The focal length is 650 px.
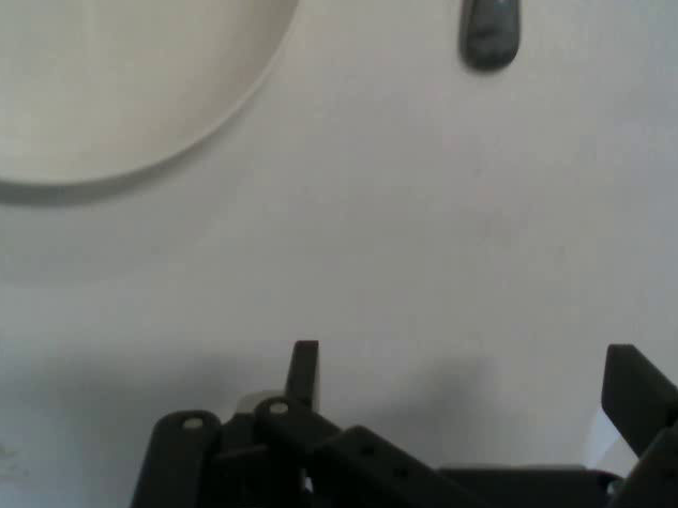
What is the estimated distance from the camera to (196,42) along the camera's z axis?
251 mm

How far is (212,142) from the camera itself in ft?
0.850

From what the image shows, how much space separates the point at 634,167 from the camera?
27.1cm

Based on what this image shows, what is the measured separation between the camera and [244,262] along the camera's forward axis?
0.264m

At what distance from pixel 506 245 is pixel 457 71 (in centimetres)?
7.4

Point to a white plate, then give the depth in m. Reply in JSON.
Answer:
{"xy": [114, 85], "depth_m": 0.249}

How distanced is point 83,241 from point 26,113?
5.2cm

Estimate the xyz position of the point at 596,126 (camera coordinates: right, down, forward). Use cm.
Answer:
(10.5, -5.2, 26.8)

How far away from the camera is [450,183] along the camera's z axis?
266 millimetres

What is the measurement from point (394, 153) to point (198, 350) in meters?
0.114

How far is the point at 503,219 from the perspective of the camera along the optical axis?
26.9 cm

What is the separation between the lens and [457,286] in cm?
27.1

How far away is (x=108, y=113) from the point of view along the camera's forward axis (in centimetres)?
25.0

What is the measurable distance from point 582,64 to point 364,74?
0.088m

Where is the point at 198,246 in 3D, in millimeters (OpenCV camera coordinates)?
(-57, -3, 262)
